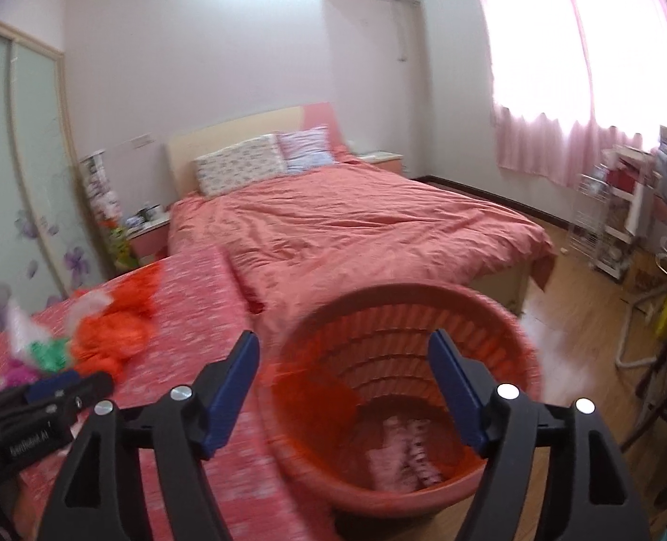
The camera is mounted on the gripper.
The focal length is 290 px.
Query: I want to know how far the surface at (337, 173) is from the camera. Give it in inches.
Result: approx. 77.8 inches
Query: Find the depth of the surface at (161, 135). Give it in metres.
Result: approx. 1.888 metres
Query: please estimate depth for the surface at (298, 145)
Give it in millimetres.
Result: approx. 2220 millimetres
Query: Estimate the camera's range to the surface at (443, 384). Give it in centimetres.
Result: approx. 9.5 centimetres
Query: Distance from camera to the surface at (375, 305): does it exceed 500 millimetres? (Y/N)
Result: N
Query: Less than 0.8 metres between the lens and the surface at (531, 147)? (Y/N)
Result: N
